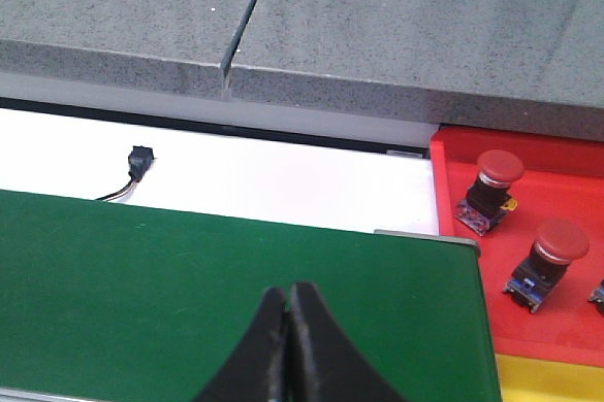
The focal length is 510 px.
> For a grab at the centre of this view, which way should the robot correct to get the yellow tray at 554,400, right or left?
right
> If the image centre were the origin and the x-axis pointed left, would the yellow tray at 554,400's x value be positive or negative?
negative
